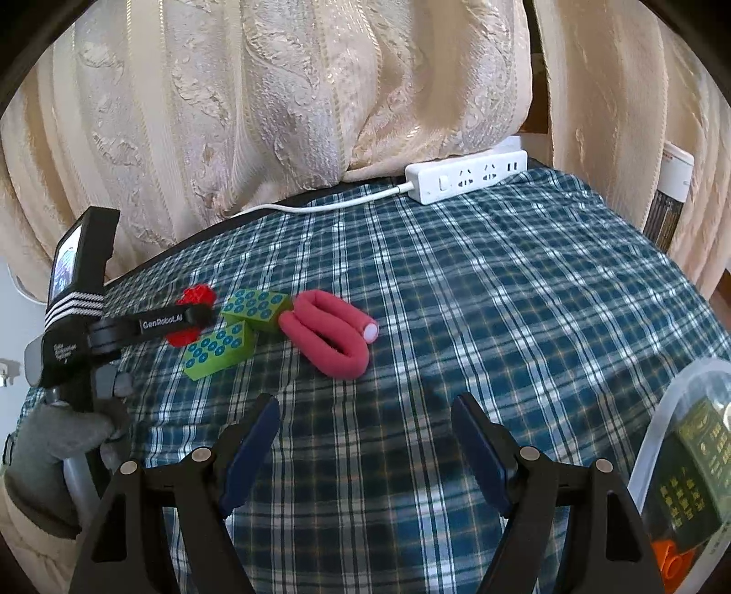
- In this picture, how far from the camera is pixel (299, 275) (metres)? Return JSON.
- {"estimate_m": 0.251}
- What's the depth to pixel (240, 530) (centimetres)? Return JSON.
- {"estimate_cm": 11.2}
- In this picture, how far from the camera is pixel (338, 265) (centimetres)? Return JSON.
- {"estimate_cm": 24.7}
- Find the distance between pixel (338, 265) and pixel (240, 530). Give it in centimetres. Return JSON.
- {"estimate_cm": 21.8}
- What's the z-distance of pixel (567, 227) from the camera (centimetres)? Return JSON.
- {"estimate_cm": 22.3}
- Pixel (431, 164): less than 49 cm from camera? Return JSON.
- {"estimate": true}
